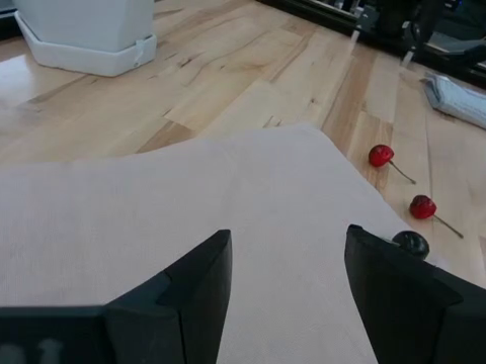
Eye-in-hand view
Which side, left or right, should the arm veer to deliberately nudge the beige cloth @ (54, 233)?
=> left
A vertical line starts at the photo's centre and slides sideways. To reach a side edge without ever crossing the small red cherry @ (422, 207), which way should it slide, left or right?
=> left
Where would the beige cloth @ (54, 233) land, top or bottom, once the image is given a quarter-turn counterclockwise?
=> bottom
